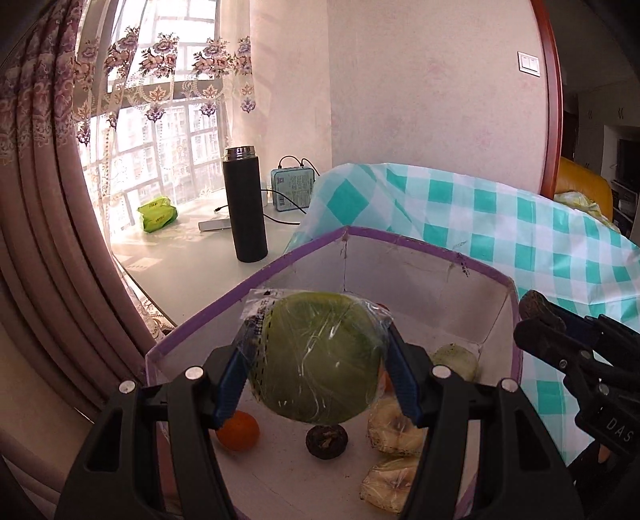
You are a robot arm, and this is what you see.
3D dist the black flask at pixel x=244, y=204 to the green packet at pixel x=157, y=211: 18 inches
depth of the green packet: 25 inches
the blue tin depth from viewpoint: 27 inches
the black flask depth (from camera): 16 inches
estimated depth of the dark brown fruit at pixel x=326, y=439: 7 inches
